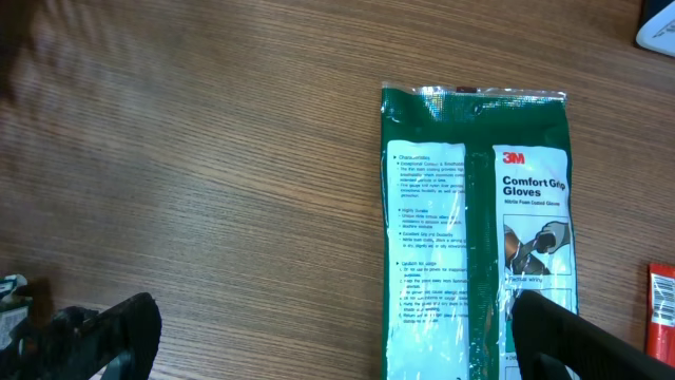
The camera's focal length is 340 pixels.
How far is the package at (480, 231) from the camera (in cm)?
23.2
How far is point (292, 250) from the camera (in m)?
0.23
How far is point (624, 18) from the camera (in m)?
0.26
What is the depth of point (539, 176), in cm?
23.0
